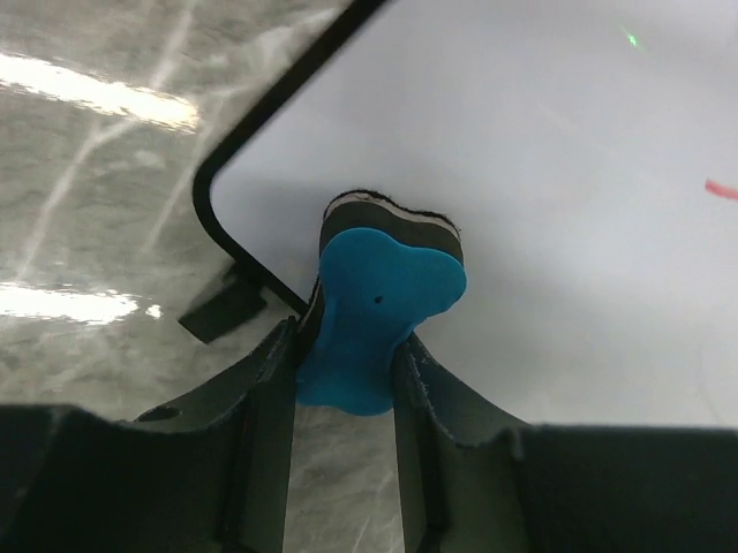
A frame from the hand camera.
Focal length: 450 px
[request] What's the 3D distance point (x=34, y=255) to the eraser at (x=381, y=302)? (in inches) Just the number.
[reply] 4.4
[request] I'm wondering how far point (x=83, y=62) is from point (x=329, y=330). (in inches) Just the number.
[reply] 4.4
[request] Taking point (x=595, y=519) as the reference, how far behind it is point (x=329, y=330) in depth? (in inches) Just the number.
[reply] 3.8
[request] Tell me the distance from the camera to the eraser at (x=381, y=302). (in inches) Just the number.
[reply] 4.7
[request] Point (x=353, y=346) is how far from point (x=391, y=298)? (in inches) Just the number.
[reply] 0.8
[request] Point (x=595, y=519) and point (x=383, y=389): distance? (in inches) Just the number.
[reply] 4.4
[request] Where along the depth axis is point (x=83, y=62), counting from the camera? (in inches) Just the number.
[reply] 5.4
